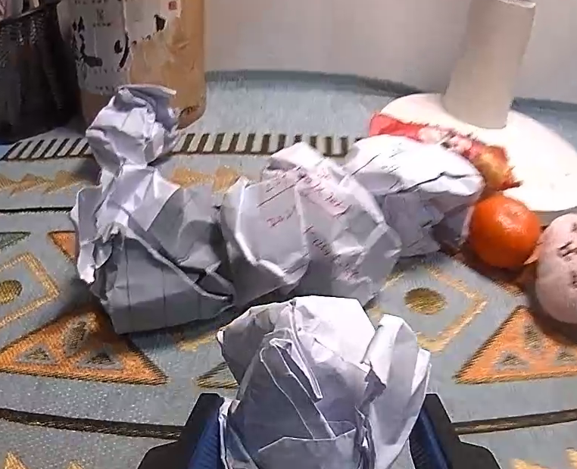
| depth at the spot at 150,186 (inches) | 7.4 |
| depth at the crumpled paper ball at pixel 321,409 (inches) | 3.5 |
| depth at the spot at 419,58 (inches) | 14.3 |
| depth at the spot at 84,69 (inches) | 11.1 |
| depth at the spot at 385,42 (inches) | 14.0 |
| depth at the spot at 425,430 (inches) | 3.8 |
